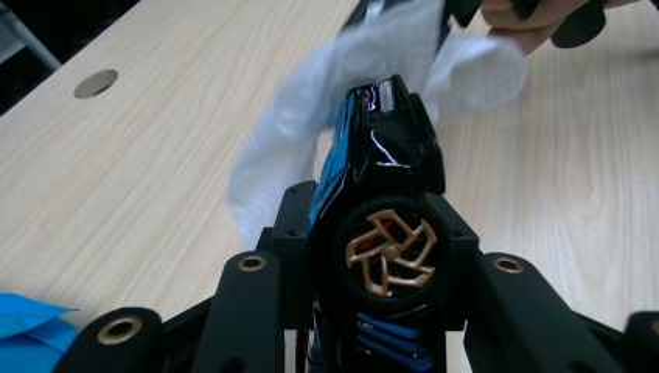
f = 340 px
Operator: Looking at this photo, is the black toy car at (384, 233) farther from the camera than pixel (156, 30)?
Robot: no
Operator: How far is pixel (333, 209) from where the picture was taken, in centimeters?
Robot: Its depth is about 7.6 cm.
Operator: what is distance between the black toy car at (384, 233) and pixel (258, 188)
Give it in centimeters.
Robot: Approximately 7.5 cm.
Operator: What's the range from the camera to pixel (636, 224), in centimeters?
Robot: I'd estimate 17.2 cm.
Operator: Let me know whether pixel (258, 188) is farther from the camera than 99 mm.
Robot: yes
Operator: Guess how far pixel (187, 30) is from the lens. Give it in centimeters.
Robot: It's about 39.3 cm away.
